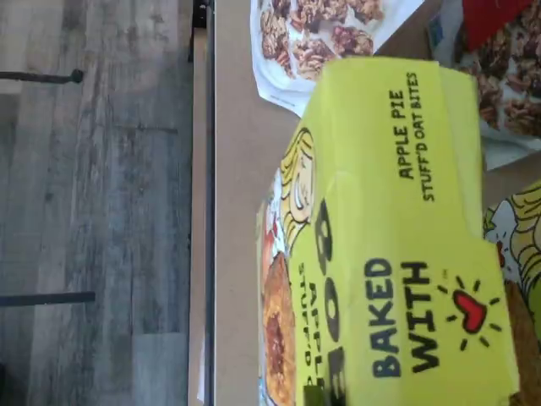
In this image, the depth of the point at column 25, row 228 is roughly 96.8 cm.
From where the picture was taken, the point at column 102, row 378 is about 90.7 cm away.
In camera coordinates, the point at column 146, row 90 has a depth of 111.0 cm.
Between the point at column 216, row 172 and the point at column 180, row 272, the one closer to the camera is the point at column 216, row 172.
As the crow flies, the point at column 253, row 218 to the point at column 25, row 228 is 81.7 cm.
